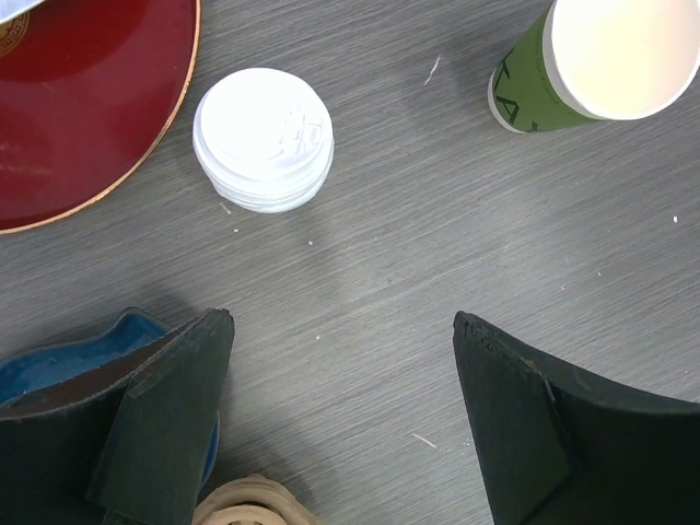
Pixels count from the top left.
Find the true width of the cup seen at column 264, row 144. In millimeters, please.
86 millimeters.

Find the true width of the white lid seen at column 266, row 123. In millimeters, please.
76 millimeters.

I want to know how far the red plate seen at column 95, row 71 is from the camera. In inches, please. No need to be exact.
12 inches.

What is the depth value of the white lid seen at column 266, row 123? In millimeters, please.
272 millimeters.

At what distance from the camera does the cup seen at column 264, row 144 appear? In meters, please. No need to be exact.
0.27 meters.

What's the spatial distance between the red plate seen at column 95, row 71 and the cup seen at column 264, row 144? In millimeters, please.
137 millimeters.

